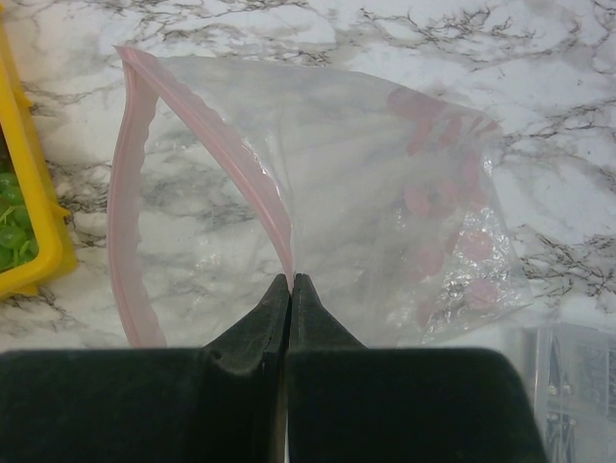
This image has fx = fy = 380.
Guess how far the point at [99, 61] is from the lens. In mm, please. 403 mm
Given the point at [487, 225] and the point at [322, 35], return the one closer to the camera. The point at [487, 225]
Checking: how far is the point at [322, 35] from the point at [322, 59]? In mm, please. 31 mm
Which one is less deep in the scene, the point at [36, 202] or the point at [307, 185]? The point at [36, 202]
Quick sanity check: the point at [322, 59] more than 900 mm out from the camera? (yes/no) No
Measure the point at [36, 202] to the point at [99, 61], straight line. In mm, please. 191 mm
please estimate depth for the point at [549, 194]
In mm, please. 379 mm
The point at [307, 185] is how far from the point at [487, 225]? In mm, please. 177 mm
